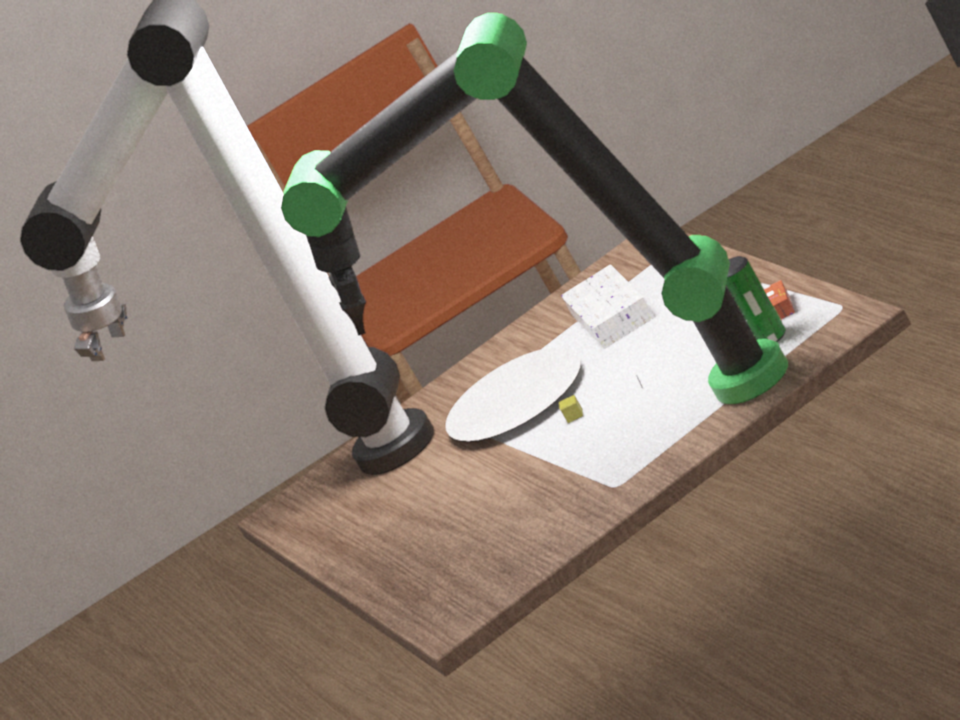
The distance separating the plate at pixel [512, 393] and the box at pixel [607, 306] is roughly 0.20 meters.
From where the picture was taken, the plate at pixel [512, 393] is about 5.49 meters away.
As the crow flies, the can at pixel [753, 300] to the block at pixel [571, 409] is 0.34 meters.
